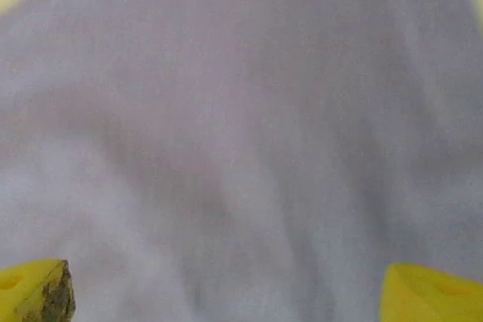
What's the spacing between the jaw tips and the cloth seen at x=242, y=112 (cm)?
~9.6 cm.
